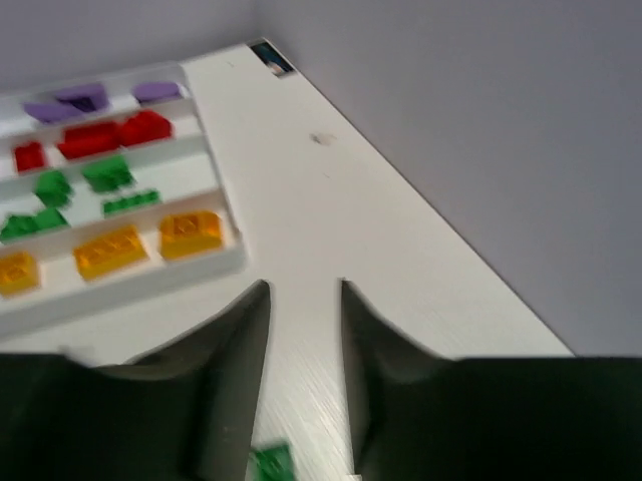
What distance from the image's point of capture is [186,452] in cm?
6.2

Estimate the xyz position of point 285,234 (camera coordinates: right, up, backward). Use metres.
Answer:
(-0.040, 0.013, -0.440)

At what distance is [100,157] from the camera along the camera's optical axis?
0.456m

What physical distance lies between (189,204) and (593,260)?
0.383 m

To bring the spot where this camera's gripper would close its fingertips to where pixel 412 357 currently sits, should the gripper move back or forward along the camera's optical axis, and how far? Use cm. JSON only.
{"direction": "back", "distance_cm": 7.0}

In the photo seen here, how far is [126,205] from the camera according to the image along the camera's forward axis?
438 mm

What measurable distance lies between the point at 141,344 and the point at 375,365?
0.350m

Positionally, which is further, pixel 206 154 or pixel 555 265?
pixel 206 154

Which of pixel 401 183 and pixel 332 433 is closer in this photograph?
pixel 332 433

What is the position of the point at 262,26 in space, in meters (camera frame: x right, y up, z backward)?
(-0.102, 0.382, -0.676)

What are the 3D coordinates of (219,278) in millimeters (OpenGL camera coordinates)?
(-106, -33, -407)

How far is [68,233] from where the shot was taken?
395mm

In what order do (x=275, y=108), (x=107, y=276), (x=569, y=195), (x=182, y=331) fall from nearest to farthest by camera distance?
(x=569, y=195) < (x=182, y=331) < (x=107, y=276) < (x=275, y=108)

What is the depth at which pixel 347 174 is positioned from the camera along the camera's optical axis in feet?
1.621

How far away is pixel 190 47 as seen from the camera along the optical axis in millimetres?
654

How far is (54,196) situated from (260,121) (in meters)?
0.269

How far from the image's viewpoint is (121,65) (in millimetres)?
619

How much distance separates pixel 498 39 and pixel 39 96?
0.565 metres

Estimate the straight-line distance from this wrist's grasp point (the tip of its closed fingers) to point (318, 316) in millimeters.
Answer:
243

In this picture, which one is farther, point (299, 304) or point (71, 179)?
point (71, 179)

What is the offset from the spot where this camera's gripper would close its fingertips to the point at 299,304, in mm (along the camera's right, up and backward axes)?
(-16, -41, -244)

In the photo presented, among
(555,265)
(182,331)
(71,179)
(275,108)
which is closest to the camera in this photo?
(555,265)

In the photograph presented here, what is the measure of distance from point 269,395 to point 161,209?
22.2 cm

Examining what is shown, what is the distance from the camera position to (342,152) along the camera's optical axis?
1.693 feet

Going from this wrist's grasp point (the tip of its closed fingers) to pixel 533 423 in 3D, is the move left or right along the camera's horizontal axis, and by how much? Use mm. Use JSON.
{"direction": "right", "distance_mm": 23}

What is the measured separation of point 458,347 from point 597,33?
266mm

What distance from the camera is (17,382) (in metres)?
0.033
